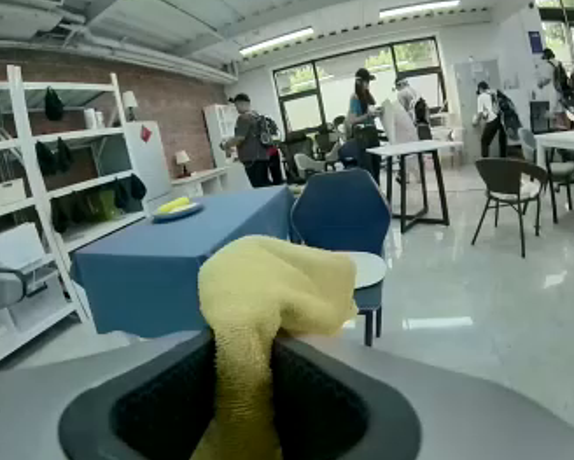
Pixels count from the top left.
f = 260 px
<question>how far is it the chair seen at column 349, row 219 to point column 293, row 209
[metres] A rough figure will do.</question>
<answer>0.3</answer>
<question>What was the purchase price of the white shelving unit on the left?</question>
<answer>The photo cannot show its price.</answer>
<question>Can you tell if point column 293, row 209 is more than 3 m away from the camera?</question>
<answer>Nope</answer>
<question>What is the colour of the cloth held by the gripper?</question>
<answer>Yellow.</answer>
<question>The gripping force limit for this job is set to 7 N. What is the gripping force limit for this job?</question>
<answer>The gripping force limit is 7 N.</answer>
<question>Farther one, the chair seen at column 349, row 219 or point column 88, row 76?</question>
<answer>point column 88, row 76</answer>
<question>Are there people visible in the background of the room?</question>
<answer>Yes, several people are visible in the background.</answer>
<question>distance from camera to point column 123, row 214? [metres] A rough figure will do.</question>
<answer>2.3</answer>
